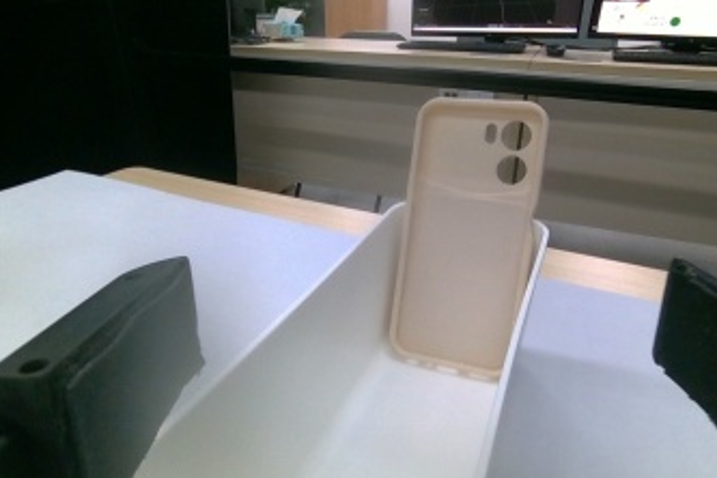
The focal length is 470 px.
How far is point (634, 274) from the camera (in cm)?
44.9
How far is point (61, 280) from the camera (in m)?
0.40
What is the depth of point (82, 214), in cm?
51.8
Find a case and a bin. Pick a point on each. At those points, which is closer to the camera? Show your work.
Case: at (470, 235), depth: about 29.7 cm
Bin: at (298, 339), depth: about 20.8 cm
Compare the depths: 20.8 < 29.7
Closer: bin
